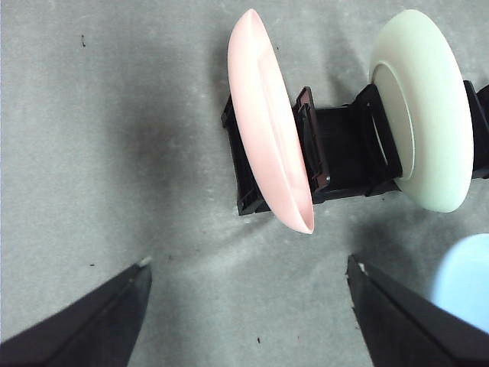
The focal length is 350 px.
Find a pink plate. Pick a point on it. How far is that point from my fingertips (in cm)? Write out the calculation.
Where the fingertips would meet: pixel (253, 267), depth ≈ 12.3 cm
Pink plate: pixel (260, 99), depth ≈ 23.2 cm
Forward = object depth − fingertip depth = 23.2 − 12.3 = 10.9 cm
Right of the fingertips ≈ 0.6 cm
Down from the fingertips ≈ -8.6 cm
Straight-line distance = √(forward² + right² + down²) = √(10.9² + 0.6² + (-8.6)²) = 13.9 cm
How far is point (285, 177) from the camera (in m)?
0.238
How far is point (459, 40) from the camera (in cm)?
54.2
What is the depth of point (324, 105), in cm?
45.2
